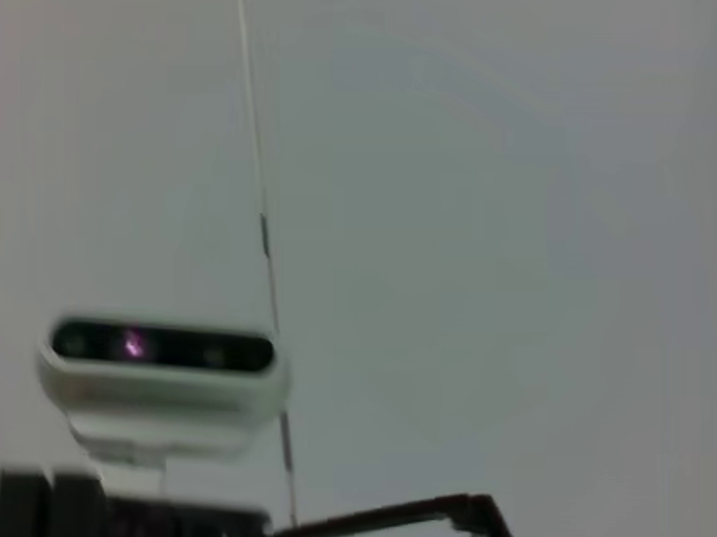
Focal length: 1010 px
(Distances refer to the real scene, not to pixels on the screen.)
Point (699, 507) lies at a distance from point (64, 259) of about 56.2 centimeters.
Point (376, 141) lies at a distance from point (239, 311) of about 17.3 centimeters.
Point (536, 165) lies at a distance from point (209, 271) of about 27.4 centimeters.
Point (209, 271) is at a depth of 80.1 centimeters.
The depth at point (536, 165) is 82.2 centimeters.
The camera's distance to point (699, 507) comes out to 86.3 centimeters.
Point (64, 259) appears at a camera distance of 78.6 centimeters.
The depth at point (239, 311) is 80.7 centimeters.
